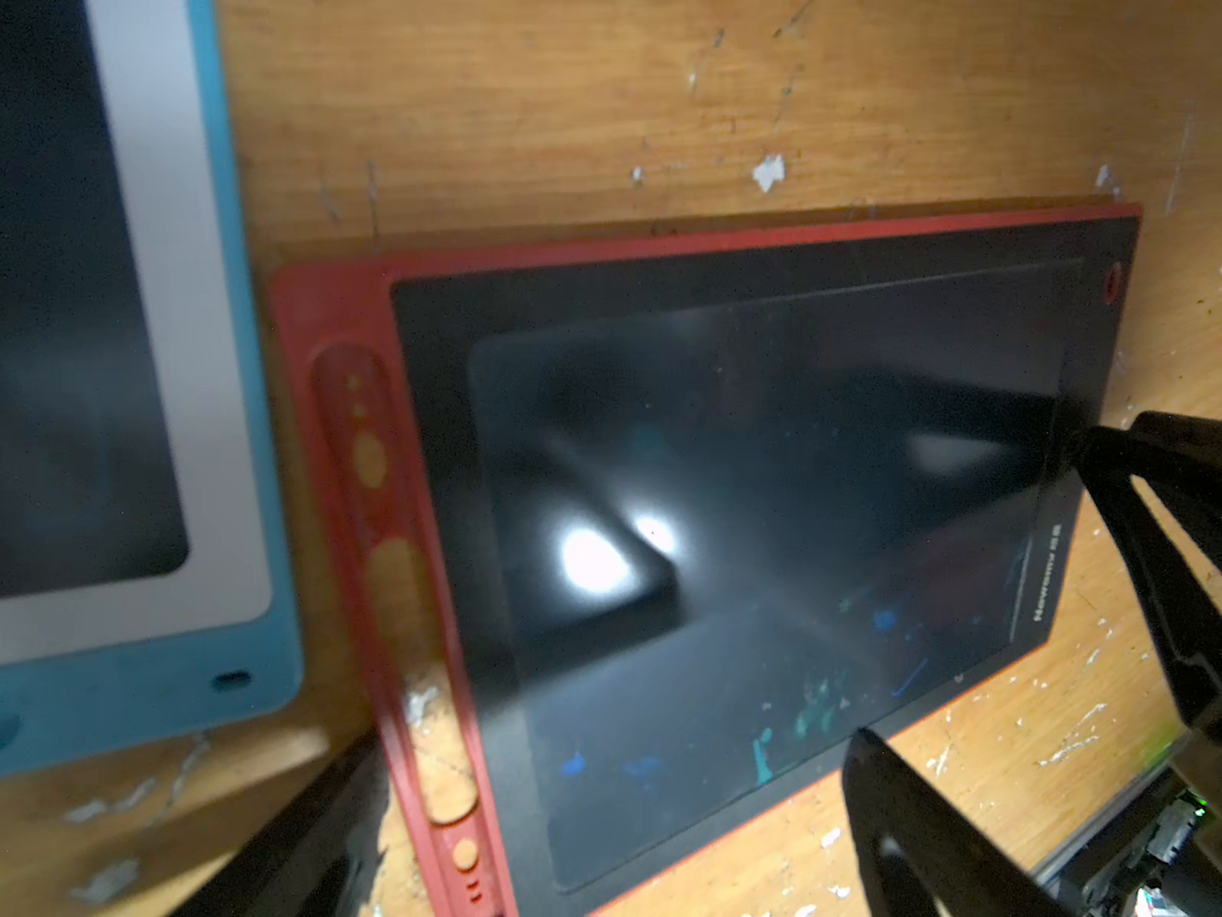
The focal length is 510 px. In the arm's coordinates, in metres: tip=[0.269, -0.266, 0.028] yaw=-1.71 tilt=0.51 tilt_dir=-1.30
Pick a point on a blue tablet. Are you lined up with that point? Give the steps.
Blue tablet: pixel (75, 603)
Spot straight below the gripper: (571, 701)
Error right in the picture ≈ -0.070 m
Error up in the picture ≈ 0.040 m
Picture right, in the arm's axes = (cos(yaw), sin(yaw)) = (cos(-1.71), sin(-1.71)) = (-0.139, -0.990)
Picture up, in the arm's axes = (-sin(yaw), cos(yaw)) = (0.990, -0.139)
Move = error right × picture right + error up × picture up = -0.070 × (-0.139, -0.990) + 0.040 × (0.990, -0.139) = (0.049, 0.064) m
Target = tip + move = (0.269, -0.266) + (0.049, 0.064) = (0.318, -0.202) m
Length of the move = √(0.049² + 0.064²) = 0.081 m
Lined up (within 0.02 m)? 0.081 ≥ 0.02, so no
